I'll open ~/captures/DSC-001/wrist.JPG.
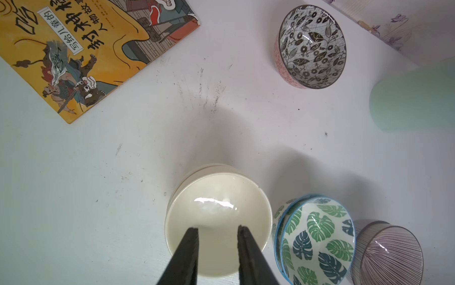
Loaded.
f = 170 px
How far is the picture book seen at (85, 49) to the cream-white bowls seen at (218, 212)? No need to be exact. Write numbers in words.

Twenty-seven centimetres

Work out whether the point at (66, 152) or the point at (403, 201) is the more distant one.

The point at (403, 201)

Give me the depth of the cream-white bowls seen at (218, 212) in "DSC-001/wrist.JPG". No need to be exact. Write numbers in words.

Twenty-two centimetres

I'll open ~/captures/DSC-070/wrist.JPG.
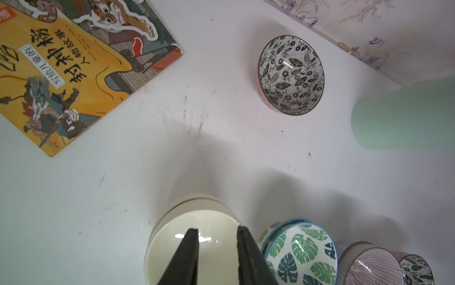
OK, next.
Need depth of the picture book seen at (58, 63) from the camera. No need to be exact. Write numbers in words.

Twenty-one centimetres

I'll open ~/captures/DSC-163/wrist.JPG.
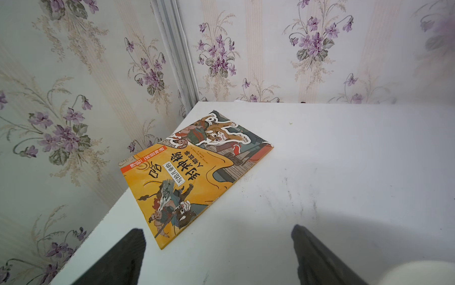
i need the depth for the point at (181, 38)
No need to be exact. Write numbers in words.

Forty-three centimetres

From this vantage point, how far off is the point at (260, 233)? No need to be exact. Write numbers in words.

Twenty-one centimetres

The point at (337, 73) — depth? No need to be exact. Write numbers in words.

Thirty-eight centimetres

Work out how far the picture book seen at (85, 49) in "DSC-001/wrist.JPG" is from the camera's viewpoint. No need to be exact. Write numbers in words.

Twenty-one centimetres

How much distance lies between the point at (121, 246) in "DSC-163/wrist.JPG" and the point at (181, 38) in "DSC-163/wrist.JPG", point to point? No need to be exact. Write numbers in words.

Forty-seven centimetres

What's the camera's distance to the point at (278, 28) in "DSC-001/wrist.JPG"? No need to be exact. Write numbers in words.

Thirty centimetres

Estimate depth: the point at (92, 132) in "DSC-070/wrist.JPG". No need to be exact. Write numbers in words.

Twenty-three centimetres

